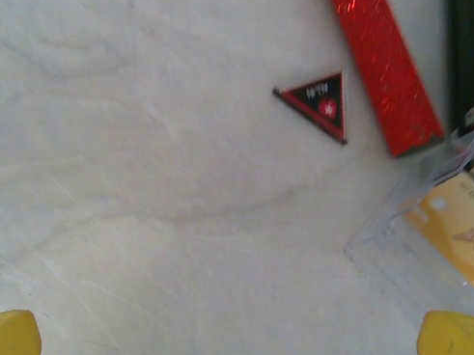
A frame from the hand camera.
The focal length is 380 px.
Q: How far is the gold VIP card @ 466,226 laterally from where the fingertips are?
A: 15.1 cm right.
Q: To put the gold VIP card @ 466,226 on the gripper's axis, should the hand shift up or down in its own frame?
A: Down.
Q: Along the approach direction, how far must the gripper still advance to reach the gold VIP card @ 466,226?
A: About 13.3 cm.
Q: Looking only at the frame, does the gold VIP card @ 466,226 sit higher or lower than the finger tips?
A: Higher.
